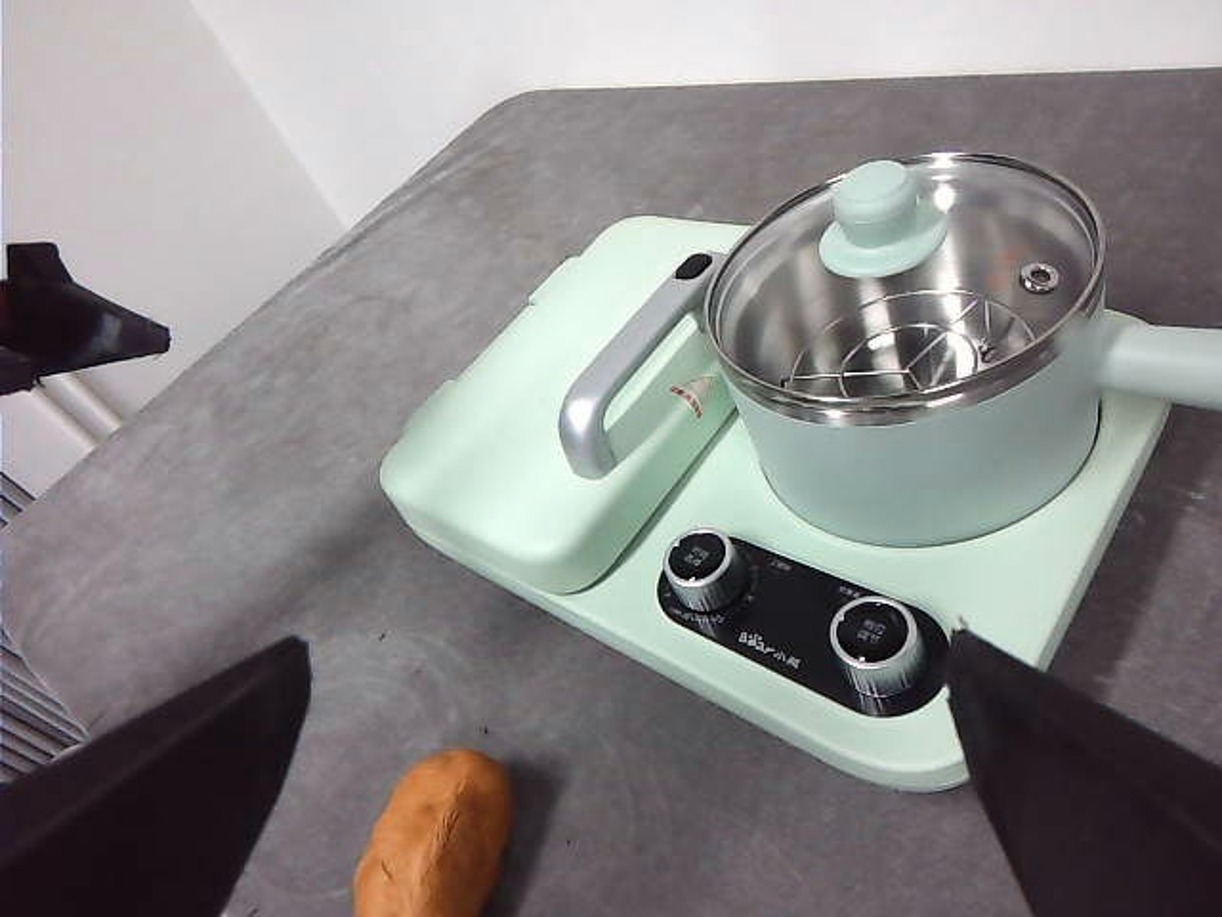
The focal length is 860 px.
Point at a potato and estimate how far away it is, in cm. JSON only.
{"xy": [430, 864], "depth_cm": 36.2}
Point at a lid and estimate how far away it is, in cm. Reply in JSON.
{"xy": [913, 285], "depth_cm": 34.8}
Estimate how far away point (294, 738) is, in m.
0.12
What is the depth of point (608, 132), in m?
0.90
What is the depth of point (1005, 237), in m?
0.35
